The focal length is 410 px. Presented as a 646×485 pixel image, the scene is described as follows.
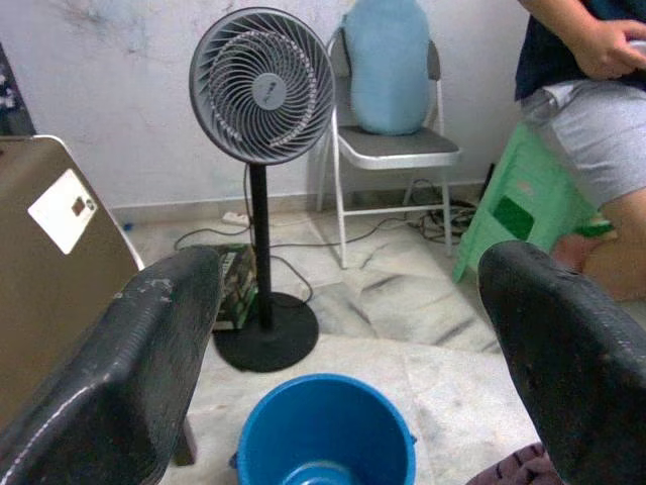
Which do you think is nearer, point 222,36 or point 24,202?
point 24,202

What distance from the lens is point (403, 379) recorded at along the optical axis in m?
1.00

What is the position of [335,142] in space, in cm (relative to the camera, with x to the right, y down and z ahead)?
(3.4, -32.0, 131.1)

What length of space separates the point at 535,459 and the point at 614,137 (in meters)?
0.60

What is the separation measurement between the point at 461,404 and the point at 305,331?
0.42 m

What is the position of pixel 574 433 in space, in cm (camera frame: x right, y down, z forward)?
(4.1, 3.1, 6.7)

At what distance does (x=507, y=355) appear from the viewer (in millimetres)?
91

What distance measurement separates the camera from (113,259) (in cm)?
44.4

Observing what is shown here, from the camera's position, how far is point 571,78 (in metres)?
0.85

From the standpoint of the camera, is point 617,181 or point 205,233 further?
point 205,233

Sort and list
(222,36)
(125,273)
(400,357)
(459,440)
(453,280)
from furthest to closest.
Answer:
(453,280) > (400,357) > (459,440) > (222,36) > (125,273)

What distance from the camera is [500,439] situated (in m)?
0.89

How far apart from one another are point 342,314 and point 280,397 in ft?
1.59

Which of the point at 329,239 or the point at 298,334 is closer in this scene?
the point at 298,334

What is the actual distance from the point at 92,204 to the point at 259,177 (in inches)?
18.03

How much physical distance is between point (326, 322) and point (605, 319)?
3.595 ft

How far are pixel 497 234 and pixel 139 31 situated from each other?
3.930 ft

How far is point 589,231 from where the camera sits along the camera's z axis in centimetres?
93.3

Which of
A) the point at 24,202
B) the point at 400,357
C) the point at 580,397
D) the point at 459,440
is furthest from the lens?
the point at 400,357

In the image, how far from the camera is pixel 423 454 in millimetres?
858

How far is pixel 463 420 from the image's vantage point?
3.032 ft

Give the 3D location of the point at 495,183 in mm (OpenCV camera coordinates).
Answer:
(476, -168, 1144)

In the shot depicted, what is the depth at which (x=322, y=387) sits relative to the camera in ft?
2.42
